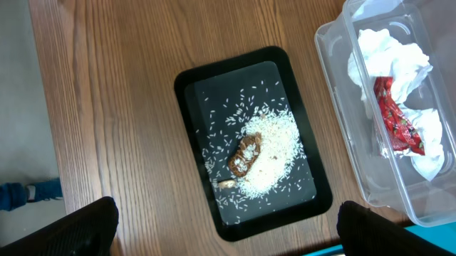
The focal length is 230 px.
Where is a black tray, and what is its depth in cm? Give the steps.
Pixel: (257, 71)
Edges: (227, 59), (278, 226)
Span in the image = √((278 - 227)² + (226 - 59)²) = 175 px
Physical span ≈ 28.7 cm
Depth = focal length · physical span / span in the image = 230 · 28.7 / 175 = 37.7 cm
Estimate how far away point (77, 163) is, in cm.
38.7
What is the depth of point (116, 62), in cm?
39.8
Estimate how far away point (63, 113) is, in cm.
39.1
